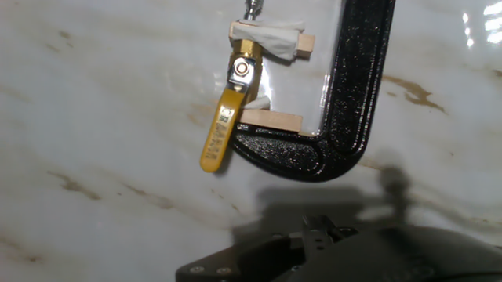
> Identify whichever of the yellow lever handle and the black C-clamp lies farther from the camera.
The black C-clamp
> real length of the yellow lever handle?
6.9 cm
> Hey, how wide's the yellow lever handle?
1.6 cm
